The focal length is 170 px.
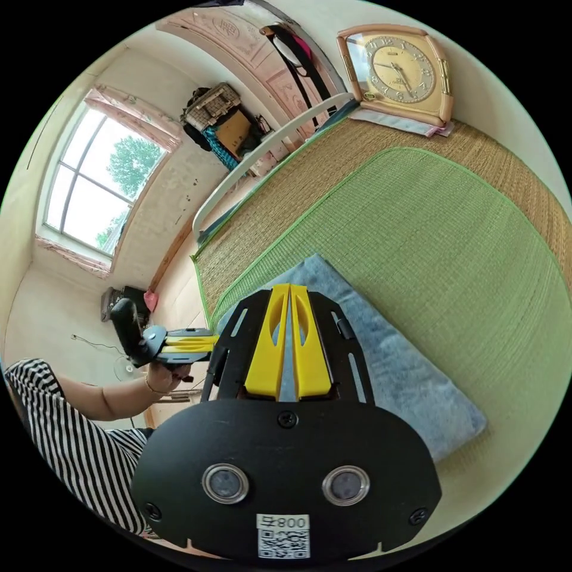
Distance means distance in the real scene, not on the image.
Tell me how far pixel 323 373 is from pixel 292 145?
1.560m

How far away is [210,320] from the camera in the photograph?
342 mm

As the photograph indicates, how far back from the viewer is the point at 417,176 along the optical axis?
0.193 metres

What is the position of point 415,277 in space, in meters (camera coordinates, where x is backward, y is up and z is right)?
(-0.173, 0.015, 0.154)

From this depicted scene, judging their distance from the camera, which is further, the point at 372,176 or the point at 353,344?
the point at 372,176

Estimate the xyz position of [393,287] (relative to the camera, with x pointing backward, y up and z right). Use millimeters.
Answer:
(-186, 3, 128)

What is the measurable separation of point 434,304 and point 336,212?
8.00 inches

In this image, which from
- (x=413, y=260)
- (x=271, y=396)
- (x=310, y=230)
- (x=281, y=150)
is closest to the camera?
(x=271, y=396)

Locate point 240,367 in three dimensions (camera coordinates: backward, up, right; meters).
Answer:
(-0.065, -0.033, -0.021)

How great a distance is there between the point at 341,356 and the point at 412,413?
0.516 ft

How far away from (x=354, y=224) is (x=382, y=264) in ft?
0.265

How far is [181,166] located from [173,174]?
13.0cm

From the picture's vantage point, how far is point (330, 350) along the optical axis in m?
0.074

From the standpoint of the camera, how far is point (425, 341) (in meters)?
0.149

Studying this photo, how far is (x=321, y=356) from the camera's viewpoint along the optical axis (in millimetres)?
71

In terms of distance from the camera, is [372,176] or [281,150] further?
[281,150]

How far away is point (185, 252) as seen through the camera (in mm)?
1819

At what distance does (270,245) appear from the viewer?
1.030 feet

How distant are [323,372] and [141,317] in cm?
309.5

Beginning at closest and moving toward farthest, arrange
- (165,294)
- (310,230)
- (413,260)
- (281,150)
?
(413,260) → (310,230) → (281,150) → (165,294)

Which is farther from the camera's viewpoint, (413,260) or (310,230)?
(310,230)

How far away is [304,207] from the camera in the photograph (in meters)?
0.304

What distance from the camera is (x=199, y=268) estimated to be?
433mm
